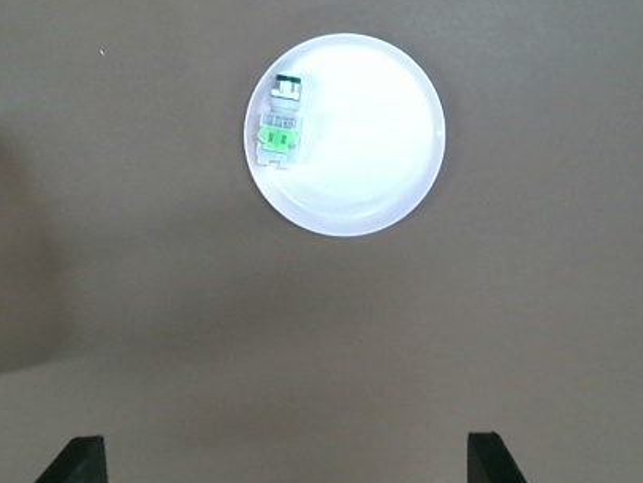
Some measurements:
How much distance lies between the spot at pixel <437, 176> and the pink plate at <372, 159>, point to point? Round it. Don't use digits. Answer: Six centimetres
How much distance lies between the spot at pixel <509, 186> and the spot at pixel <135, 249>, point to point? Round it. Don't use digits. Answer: Thirty-seven centimetres
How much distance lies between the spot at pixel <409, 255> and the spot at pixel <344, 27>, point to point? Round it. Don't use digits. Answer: Twenty-two centimetres
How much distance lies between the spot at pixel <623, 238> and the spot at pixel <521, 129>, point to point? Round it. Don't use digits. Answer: Fifteen centimetres
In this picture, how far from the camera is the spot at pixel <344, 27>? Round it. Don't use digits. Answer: Fifty-six centimetres
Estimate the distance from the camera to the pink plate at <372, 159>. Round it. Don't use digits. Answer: Fifty-eight centimetres
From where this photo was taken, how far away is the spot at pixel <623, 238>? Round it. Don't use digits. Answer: Fifty-nine centimetres
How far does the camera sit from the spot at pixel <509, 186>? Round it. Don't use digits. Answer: Fifty-eight centimetres
